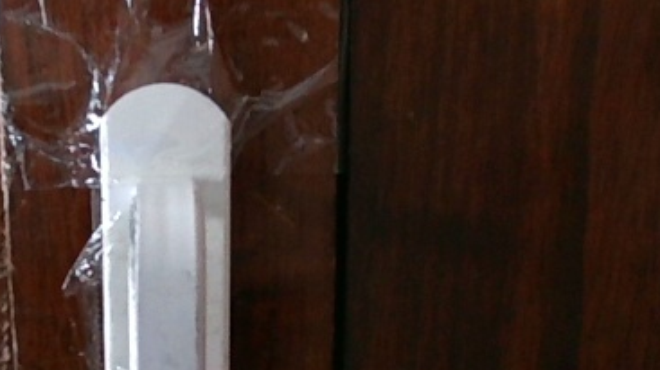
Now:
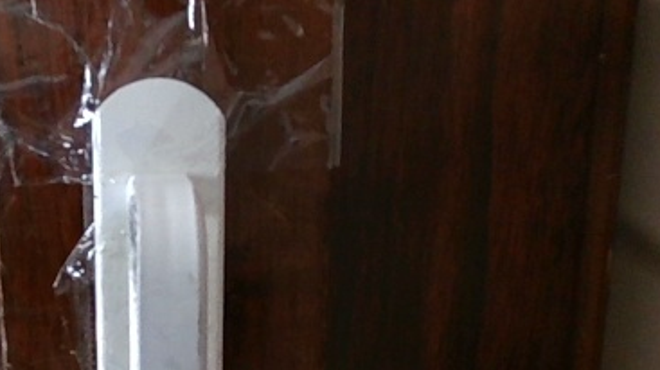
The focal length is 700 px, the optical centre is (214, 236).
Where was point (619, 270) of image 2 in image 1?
out of view
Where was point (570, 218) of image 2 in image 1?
out of view
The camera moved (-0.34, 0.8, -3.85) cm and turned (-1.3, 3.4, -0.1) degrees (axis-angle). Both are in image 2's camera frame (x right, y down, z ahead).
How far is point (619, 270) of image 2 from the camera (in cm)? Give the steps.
Match in image 1: out of view, so can't triangulate
Estimated depth ~ 23.6 cm
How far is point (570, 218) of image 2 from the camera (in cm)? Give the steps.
Match in image 1: out of view, so can't triangulate
Estimated depth ~ 23.2 cm
